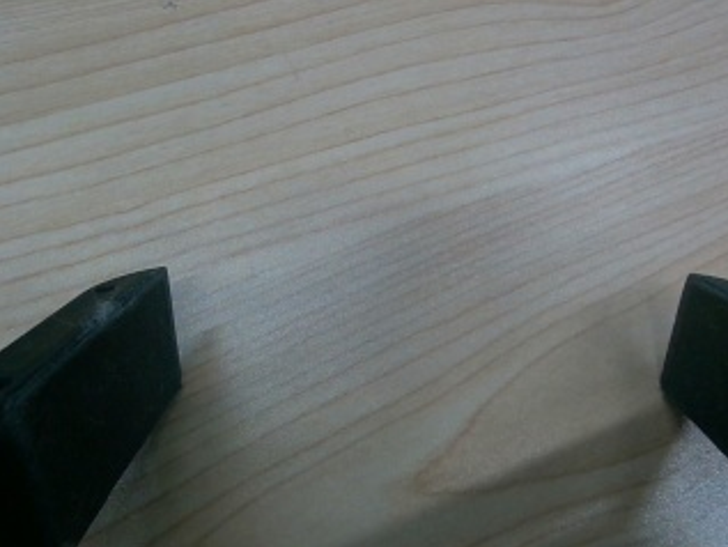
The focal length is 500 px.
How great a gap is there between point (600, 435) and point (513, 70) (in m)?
0.096

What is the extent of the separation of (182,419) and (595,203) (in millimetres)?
104

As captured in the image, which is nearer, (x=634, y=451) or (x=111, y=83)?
(x=634, y=451)

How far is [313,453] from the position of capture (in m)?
0.096

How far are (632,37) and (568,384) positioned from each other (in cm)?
10.4

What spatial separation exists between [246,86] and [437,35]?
0.055m

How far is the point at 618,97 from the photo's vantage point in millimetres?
131

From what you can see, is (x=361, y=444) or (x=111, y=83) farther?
(x=111, y=83)

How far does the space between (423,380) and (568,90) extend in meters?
0.088

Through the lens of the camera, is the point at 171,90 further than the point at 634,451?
Yes

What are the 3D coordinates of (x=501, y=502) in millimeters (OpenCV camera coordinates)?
(26, 42, 92)

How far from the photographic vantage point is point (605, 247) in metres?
0.113

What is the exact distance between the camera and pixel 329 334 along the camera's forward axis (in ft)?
0.346

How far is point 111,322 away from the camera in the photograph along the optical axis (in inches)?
2.80

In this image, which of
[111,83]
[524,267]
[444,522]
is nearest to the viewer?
[444,522]

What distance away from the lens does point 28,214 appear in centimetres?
11.7

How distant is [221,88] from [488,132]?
0.231 ft

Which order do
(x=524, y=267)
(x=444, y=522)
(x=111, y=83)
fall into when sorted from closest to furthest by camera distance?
(x=444, y=522) → (x=524, y=267) → (x=111, y=83)

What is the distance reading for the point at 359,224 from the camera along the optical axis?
11.6 cm

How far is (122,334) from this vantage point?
0.073 meters

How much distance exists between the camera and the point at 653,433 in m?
0.097

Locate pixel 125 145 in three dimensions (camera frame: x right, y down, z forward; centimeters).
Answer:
(-5.9, -3.2, 12.4)

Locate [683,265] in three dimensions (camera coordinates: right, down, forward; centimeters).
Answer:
(7.2, -0.2, 11.1)
